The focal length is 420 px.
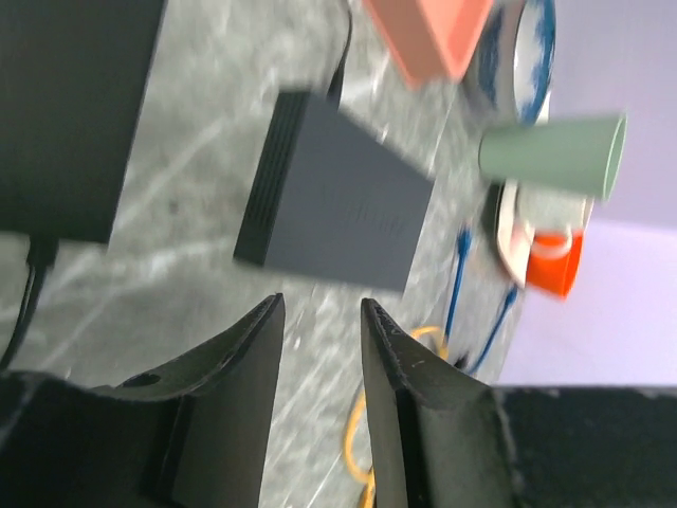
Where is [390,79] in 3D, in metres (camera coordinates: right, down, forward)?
(0.040, -0.132, 0.307)

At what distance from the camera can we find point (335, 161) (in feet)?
0.785

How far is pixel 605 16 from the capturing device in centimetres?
43.8

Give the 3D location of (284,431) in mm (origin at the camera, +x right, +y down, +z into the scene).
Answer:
(-38, 125, 295)

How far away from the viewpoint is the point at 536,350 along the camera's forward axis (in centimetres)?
76.7

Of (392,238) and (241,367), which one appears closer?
(241,367)

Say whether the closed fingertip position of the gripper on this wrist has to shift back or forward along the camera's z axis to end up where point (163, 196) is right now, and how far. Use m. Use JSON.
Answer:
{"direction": "forward", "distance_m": 0.041}

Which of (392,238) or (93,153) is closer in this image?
(93,153)

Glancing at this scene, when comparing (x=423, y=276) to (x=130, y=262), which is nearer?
(x=130, y=262)

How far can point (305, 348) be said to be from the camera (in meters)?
0.294

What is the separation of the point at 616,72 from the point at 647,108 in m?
0.068

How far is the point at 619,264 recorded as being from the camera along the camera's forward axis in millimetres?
750

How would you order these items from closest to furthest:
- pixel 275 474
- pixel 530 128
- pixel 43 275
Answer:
pixel 43 275, pixel 275 474, pixel 530 128

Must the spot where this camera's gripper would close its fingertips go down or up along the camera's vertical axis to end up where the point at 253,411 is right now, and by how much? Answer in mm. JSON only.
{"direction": "down", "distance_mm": 19}

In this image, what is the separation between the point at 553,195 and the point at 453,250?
178 millimetres

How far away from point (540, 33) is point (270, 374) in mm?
433

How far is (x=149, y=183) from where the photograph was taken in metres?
0.184

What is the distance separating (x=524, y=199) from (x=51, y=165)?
556mm

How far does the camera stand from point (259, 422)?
107 millimetres

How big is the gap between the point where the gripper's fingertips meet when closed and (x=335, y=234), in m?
0.109

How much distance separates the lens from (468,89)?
1.301 feet

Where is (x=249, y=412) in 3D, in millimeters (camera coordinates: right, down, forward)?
(-20, 36, 95)

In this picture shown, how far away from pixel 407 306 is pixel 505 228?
0.219 metres

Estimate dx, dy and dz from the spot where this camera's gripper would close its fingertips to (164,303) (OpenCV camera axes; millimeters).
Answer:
(-78, 5, 52)

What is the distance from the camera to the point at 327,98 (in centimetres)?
22.3

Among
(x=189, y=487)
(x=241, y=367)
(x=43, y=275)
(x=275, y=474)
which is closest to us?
(x=189, y=487)

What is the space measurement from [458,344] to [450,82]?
0.326 m
